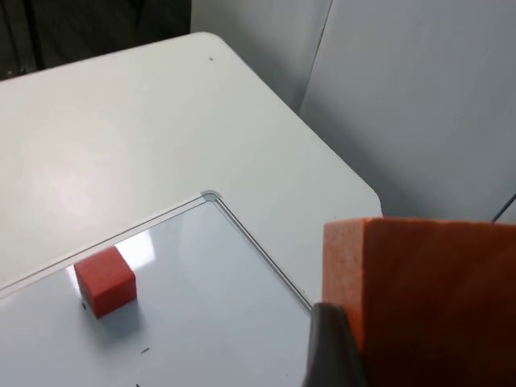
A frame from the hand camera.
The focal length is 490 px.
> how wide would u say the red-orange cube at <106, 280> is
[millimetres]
roughly 65mm
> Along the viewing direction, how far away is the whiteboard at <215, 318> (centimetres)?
roughly 59.2cm
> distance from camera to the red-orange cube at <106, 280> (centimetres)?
roughly 54.2cm
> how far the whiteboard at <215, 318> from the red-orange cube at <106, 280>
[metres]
roughly 0.137m
